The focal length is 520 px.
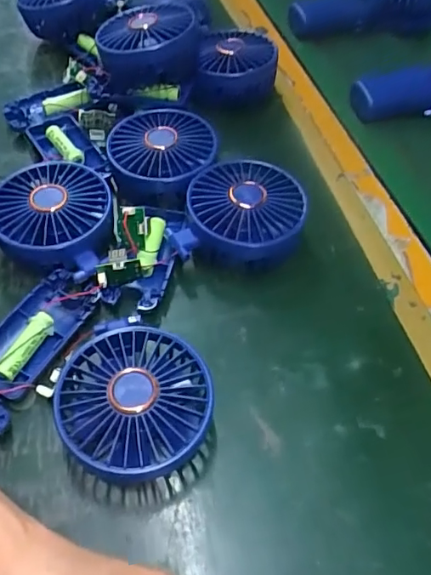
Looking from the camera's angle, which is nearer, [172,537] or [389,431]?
[172,537]

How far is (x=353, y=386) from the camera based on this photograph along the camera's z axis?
0.338 metres

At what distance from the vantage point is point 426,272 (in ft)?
1.297

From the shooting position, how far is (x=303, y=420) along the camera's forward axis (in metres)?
0.324

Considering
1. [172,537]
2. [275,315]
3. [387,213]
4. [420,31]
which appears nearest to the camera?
[172,537]

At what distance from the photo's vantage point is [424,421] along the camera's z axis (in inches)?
12.82

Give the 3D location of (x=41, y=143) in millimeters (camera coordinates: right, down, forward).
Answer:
(-156, -129, 460)

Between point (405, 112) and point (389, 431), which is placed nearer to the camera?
point (389, 431)

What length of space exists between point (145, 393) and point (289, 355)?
0.359ft

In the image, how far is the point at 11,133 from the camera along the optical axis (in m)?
0.476

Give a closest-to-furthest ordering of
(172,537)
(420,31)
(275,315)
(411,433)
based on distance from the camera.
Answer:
(172,537), (411,433), (275,315), (420,31)

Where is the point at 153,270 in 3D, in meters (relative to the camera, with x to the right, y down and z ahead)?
(-0.045, -0.012, 0.379)

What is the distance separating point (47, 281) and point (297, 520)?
224 mm

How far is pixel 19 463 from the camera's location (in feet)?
0.981

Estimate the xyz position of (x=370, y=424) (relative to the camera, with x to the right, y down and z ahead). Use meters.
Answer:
(0.094, 0.084, 0.323)

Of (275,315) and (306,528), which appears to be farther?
(275,315)

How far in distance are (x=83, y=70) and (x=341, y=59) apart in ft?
1.004

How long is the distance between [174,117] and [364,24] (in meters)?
0.309

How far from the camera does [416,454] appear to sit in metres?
0.313

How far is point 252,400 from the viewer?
329mm

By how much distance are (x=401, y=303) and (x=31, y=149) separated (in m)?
0.341

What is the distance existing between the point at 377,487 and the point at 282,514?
5.7 centimetres

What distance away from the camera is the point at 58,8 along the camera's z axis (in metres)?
0.520
